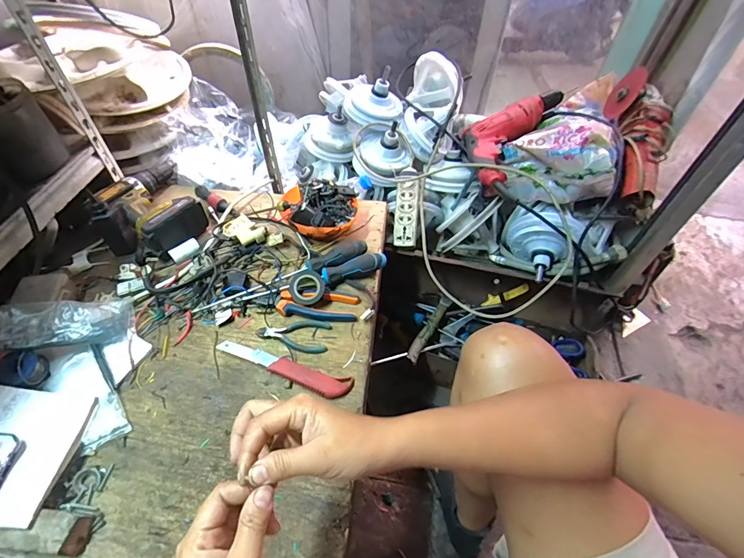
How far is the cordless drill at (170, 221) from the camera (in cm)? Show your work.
Edges: (107, 246), (199, 202)
Actual size parallel to the image plane ≈ 20.0 cm
Size in pixels = √((199 - 107)² + (246 - 202)²) = 102 px
Focal length ≈ 390 px
Distance = focal length · actual size / size in pixels = 390 · 20.0 / 102 = 76.5 cm
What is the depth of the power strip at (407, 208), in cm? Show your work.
Edges: (413, 177), (405, 248)
Actual size parallel to the image plane ≈ 15.2 cm
Size in pixels = √((413 - 405)² + (248 - 177)²) = 71 px
Distance = focal length · actual size / size in pixels = 390 · 15.2 / 71 = 83.5 cm
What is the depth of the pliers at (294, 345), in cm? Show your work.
Edges: (259, 337), (325, 346)
Actual size parallel to the image plane ≈ 10.5 cm
Size in pixels = √((325 - 259)² + (346 - 337)²) = 67 px
Distance = focal length · actual size / size in pixels = 390 · 10.5 / 67 = 61.1 cm
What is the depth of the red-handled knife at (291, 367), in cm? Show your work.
Edges: (217, 349), (350, 390)
Actual size parallel to the image plane ≈ 20.6 cm
Size in pixels = √((350 - 217)² + (390 - 349)²) = 139 px
Distance = focal length · actual size / size in pixels = 390 · 20.6 / 139 = 57.8 cm
